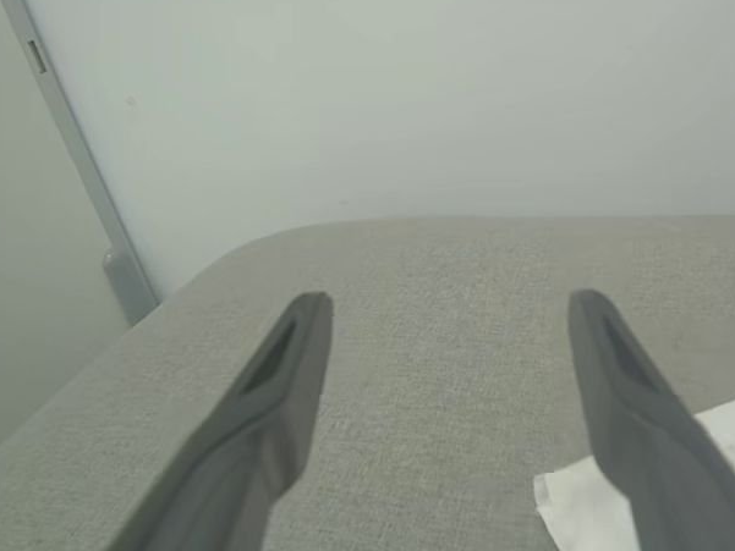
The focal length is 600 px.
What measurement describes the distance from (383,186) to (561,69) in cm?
24.7

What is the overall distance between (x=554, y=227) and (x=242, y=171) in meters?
0.467

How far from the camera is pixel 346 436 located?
286 millimetres

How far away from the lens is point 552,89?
0.575 metres

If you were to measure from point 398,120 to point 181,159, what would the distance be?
30.6cm

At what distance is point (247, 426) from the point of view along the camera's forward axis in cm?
8.0

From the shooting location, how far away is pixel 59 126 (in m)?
0.813

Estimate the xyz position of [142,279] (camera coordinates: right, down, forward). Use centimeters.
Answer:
(-32.9, 0.5, 95.0)

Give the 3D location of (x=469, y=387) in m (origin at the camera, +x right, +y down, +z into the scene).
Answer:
(0.049, 0.055, 0.291)

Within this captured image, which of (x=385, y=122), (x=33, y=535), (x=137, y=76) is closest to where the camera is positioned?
(x=33, y=535)

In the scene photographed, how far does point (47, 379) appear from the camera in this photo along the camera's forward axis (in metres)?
0.819

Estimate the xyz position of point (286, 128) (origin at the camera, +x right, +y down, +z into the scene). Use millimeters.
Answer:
(-93, -173, 723)

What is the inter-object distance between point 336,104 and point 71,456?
46.0cm

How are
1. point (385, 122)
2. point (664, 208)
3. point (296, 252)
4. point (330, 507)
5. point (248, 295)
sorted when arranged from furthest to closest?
point (385, 122) > point (664, 208) > point (296, 252) > point (248, 295) > point (330, 507)

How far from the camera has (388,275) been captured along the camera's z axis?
415 mm

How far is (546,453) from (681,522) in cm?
19.4

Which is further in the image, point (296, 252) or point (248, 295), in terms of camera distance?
point (296, 252)

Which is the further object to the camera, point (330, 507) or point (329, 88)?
point (329, 88)

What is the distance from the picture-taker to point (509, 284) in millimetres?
367

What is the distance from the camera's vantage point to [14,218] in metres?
0.769

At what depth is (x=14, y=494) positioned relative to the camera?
12.97 inches

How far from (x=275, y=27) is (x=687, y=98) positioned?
1.420ft

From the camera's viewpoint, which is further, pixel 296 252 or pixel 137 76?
pixel 137 76
